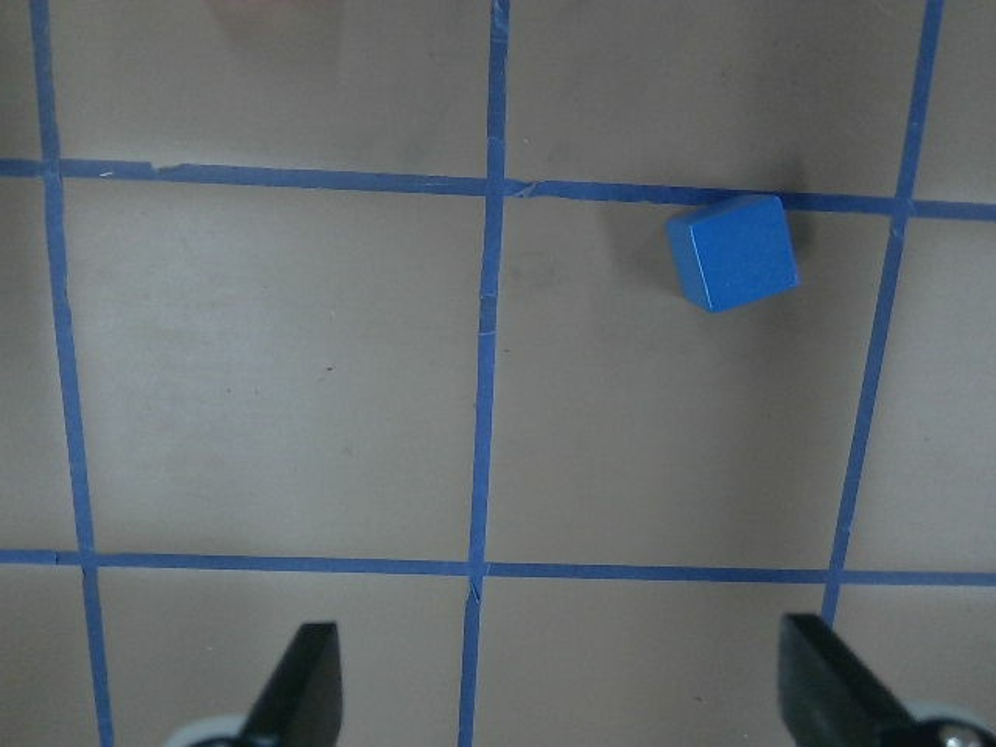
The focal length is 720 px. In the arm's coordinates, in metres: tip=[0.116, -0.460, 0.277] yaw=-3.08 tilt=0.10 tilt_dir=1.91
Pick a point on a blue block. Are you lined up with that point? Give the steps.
Blue block: at (732, 248)
Going straight down, the gripper lands at: (509, 382)
Gap right in the picture ≈ 0.114 m
Gap up in the picture ≈ 0.080 m
Picture right, in the arm's axes = (cos(yaw), sin(yaw)) = (cos(-3.08), sin(-3.08)) = (-0.998, -0.062)
Picture up, in the arm's axes = (-sin(yaw), cos(yaw)) = (0.062, -0.998)
Move = gap right × picture right + gap up × picture up = 0.114 × (-0.998, -0.062) + 0.080 × (0.062, -0.998) = (-0.109, -0.087) m
Goal = tip + move = (0.116, -0.460) + (-0.109, -0.087) = (0.007, -0.547) m
Distance to move = √((-0.109)² + (-0.087)²) = 0.139 m
Lined up (within 0.02 m)? 0.139 ≥ 0.02, so no
